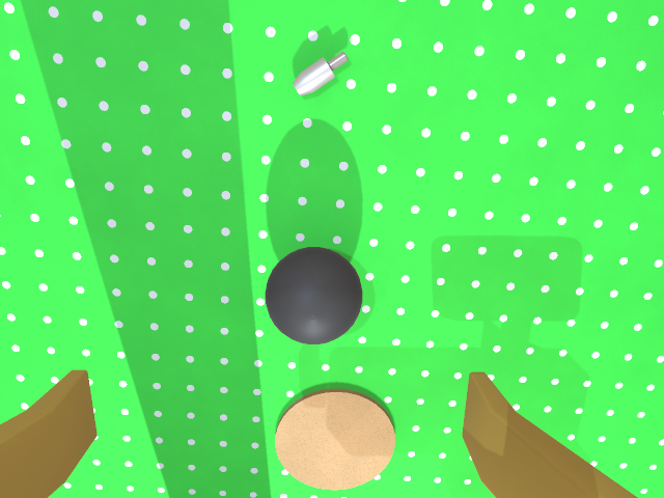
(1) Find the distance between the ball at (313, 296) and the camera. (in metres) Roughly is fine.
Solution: Approximately 0.25 metres.
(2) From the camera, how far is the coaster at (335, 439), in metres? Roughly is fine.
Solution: Approximately 0.34 metres.
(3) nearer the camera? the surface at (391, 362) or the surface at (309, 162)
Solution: The surface at (309, 162).
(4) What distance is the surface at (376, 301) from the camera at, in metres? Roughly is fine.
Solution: Approximately 0.31 metres.
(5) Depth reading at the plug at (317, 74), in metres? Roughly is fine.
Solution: Approximately 0.25 metres.
